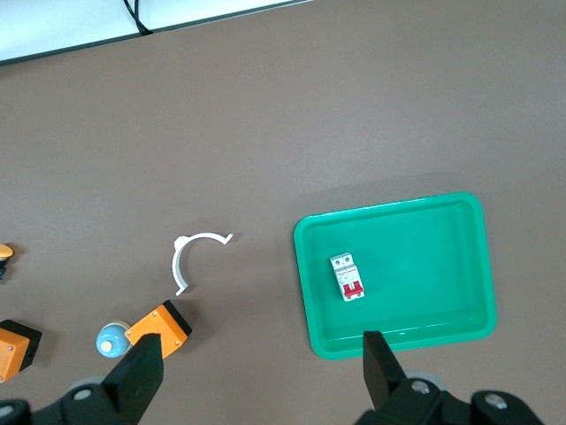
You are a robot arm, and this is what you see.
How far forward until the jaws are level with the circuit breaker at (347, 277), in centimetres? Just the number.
40.7
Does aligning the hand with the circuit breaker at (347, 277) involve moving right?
Yes
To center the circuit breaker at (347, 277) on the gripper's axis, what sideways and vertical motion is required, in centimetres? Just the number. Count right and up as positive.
[12.0, -9.6]
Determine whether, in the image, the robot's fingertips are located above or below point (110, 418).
Above
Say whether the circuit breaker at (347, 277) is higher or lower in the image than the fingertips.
Higher
